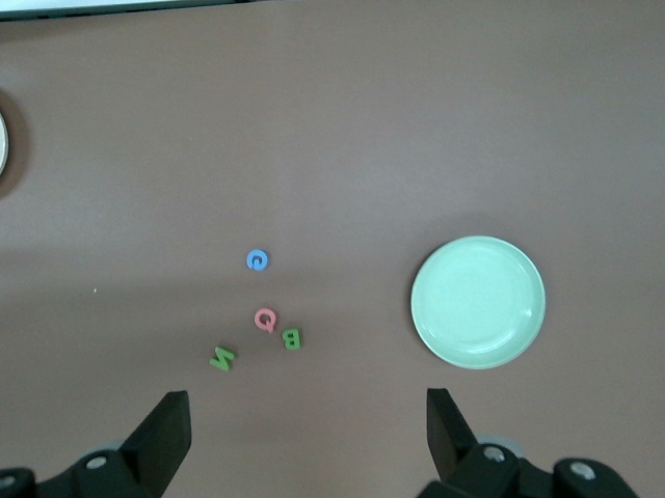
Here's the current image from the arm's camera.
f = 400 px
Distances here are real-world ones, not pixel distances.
Query: Judging from the image, how far is point (320, 218) from point (211, 234)?
Result: around 170 mm
Query: does point (640, 95) exceed 1300 mm in distance from the camera
Result: no
Query: Would you say point (475, 333) sits under 1000 mm away from the camera?
Result: yes
Query: does the camera sit more than 500 mm from point (268, 175)
Result: yes
Query: Give the depth of point (211, 234) relative to the camera.
Result: around 618 mm
Query: How far is point (320, 218) from me, looking through this camera?
Result: around 613 mm
Query: Is point (126, 221) more distant from the camera than 1000 mm?
Result: no
